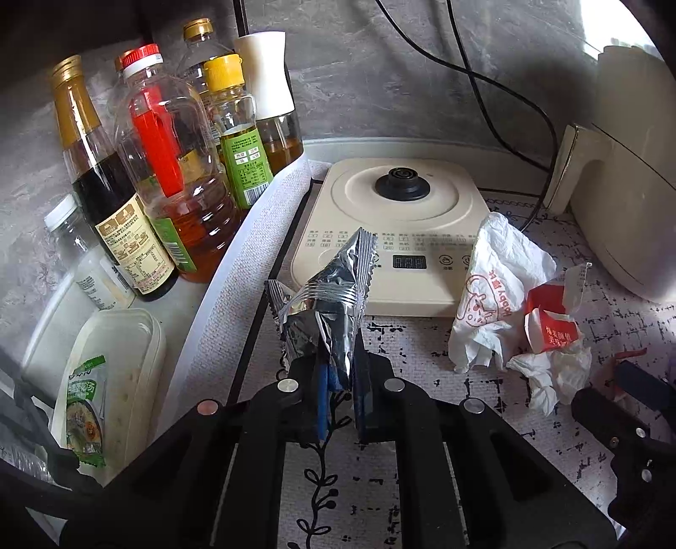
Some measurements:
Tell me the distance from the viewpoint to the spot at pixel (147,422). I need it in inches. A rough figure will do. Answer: Its depth is about 5 in.
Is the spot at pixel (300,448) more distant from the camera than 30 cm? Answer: no
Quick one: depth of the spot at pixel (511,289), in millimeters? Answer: The spot at pixel (511,289) sits about 139 mm away.
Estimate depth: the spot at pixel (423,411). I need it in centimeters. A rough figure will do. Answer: The depth is 7 cm.
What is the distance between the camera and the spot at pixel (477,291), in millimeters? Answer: Maybe 141 mm.
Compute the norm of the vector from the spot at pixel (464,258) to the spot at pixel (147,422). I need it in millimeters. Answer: That's roughly 258 mm.
